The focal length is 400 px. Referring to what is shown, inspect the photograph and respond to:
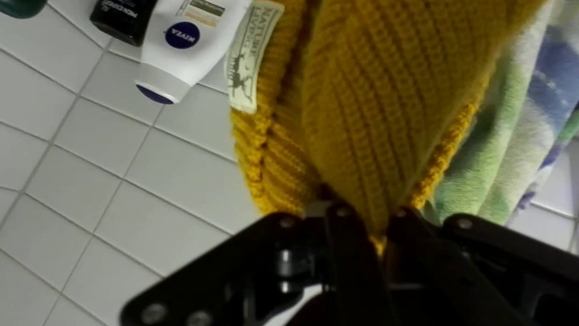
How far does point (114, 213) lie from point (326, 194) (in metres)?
0.42

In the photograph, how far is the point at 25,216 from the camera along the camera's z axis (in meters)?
0.52

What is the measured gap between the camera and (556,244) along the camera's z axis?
0.37m

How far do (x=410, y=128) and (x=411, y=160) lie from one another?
0.40 inches

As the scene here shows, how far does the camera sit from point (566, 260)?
0.11 metres

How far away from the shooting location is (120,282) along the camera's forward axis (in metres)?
0.46

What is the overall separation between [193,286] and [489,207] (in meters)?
0.26

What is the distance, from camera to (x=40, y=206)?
51.4cm

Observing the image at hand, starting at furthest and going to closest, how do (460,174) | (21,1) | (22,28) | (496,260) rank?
(22,28), (21,1), (460,174), (496,260)

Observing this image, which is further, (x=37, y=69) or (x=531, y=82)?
(x=37, y=69)

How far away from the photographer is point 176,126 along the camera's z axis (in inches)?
19.75

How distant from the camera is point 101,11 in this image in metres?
0.51

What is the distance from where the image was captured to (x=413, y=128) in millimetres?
124

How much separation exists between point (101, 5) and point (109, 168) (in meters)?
0.21

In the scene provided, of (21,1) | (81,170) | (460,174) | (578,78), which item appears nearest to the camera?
(460,174)

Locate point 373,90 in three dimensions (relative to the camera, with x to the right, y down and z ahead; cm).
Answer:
(2.6, -2.2, 12.3)

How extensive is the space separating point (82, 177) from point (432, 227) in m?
0.50

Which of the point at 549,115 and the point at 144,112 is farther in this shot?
the point at 144,112

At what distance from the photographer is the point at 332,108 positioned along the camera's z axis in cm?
12.9

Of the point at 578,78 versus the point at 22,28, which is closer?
the point at 578,78

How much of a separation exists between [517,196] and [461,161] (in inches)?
2.19

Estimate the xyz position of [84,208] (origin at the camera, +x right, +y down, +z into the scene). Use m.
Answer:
(-0.258, 0.058, 0.499)

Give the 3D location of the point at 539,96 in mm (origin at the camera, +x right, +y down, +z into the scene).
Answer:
(183, -49, 299)
